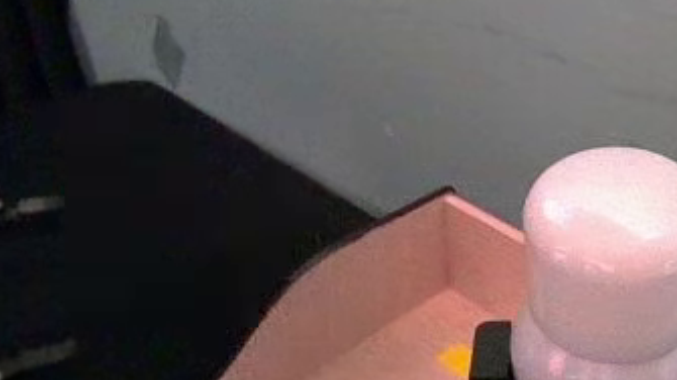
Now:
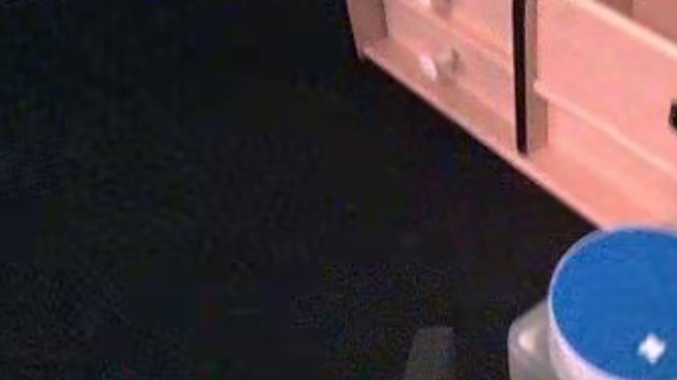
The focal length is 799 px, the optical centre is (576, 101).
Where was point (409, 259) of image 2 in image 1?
out of view
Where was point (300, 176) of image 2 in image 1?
out of view
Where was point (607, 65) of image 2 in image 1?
out of view
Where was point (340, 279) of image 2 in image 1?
out of view
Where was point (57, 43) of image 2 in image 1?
out of view
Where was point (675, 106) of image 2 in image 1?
out of view
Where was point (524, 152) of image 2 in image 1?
out of view
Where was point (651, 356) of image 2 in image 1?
out of view
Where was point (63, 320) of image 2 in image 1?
out of view
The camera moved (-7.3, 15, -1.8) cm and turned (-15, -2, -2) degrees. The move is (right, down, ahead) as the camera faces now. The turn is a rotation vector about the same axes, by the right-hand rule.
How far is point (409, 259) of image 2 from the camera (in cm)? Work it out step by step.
Match in image 1: out of view, so can't triangulate
Estimated depth ≈ 29.7 cm
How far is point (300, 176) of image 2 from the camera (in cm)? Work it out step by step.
Match in image 1: out of view, so can't triangulate
Estimated depth ≈ 32.7 cm
